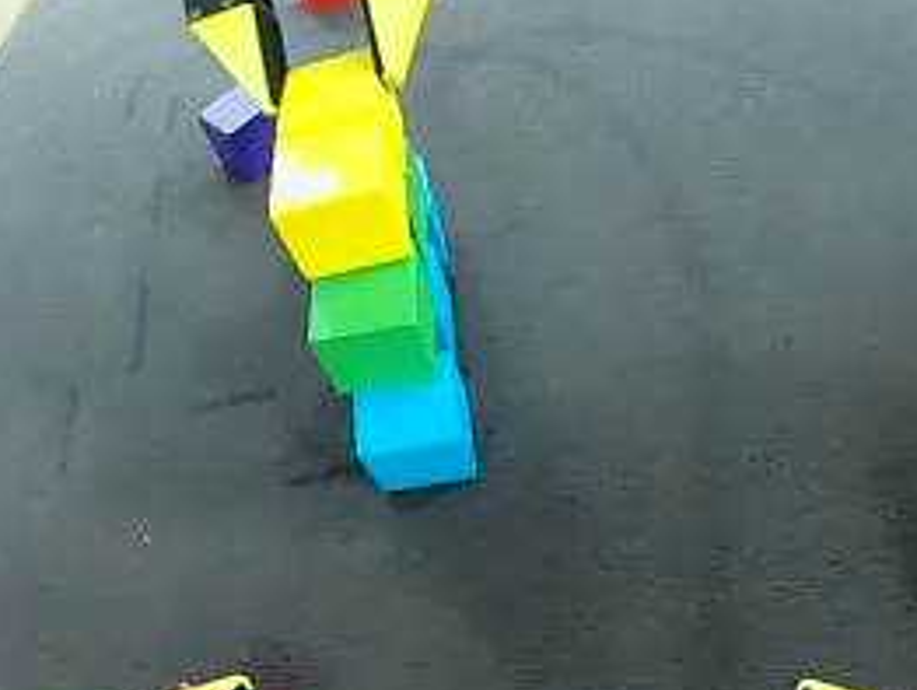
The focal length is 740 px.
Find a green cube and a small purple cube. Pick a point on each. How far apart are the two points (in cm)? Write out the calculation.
Green cube: pixel (372, 334), depth ~ 18.9 cm
Small purple cube: pixel (243, 127), depth ~ 28.2 cm
Difference across the image ~ 13.0 cm
Depth difference = 28.2 - 18.9 = 9.3 cm
Total distance = sqrt(difference across the image**2 + depth difference**2) = sqrt(13.0**2 + 9.3**2) = 16.0 cm
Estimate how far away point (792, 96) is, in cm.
29.4
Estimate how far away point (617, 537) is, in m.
0.22
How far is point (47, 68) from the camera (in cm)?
40.2
